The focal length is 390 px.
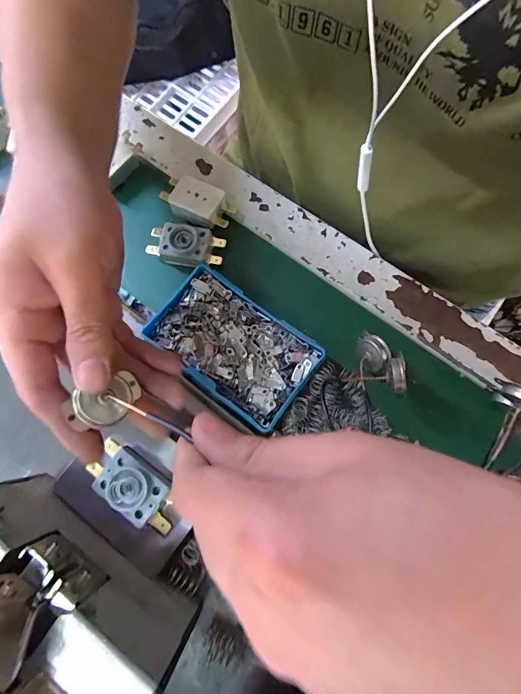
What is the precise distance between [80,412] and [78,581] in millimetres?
76

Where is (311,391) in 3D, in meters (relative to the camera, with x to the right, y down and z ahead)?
(0.035, 0.031, 0.266)

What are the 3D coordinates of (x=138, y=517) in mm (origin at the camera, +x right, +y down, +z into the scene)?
(-68, 94, 213)

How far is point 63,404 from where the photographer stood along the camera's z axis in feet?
0.586

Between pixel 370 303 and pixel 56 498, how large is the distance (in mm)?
247

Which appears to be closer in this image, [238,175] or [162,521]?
[162,521]

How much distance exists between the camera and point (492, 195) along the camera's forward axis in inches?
9.83

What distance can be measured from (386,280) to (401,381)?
9.1 centimetres

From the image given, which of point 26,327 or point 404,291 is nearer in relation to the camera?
point 26,327

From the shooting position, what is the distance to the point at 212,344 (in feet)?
0.920

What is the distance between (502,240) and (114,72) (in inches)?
11.43

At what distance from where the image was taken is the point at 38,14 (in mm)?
208

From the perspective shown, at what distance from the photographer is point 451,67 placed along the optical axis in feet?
0.636

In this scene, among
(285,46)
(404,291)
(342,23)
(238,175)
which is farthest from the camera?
(238,175)

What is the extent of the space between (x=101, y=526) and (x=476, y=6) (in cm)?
30.5

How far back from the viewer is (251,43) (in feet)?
0.815

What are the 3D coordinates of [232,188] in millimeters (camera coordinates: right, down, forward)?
(-23, -132, 320)

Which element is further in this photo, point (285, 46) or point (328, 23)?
point (285, 46)

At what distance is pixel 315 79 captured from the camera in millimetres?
249

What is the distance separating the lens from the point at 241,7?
0.234 meters

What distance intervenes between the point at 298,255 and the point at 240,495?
0.229 meters

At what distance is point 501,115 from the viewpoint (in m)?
0.198

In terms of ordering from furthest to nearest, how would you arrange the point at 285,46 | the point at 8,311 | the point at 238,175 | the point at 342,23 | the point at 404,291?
1. the point at 238,175
2. the point at 404,291
3. the point at 285,46
4. the point at 342,23
5. the point at 8,311
